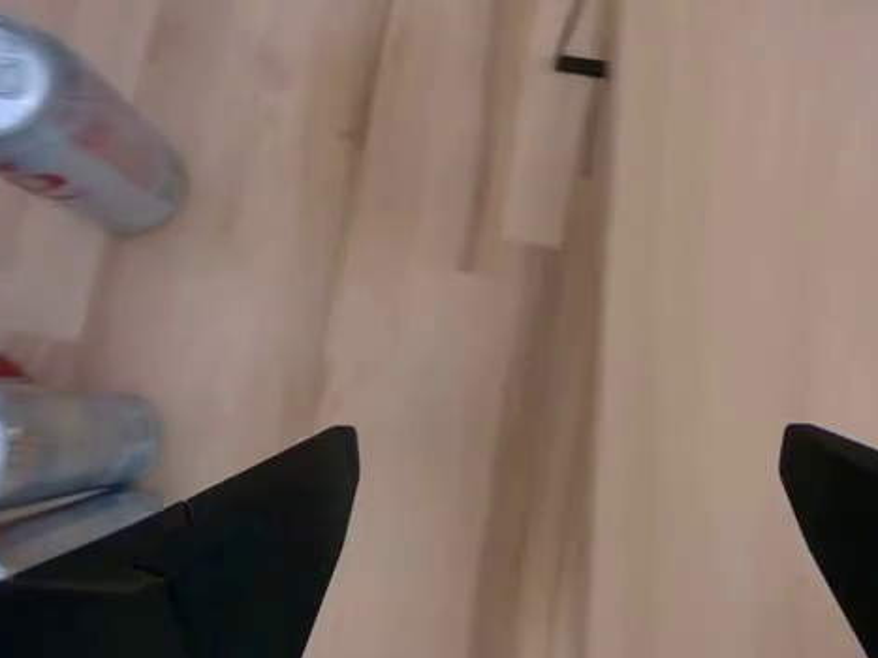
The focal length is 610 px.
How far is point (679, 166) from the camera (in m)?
0.256
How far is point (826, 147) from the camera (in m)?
0.266
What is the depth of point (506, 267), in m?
0.391
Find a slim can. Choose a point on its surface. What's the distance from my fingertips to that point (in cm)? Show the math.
Where the fingertips would meet: at (578, 446), depth ≈ 10.9 cm
Slim can: at (25, 111), depth ≈ 24.5 cm
Forward = object depth - fingertip depth = 24.5 - 10.9 = 13.6 cm
Right of the fingertips ≈ -21.0 cm
Down from the fingertips ≈ -11.2 cm
Total distance = √(forward² + right² + down²) = √(13.6² + (-21.0)² + (-11.2)²) = 27.4 cm
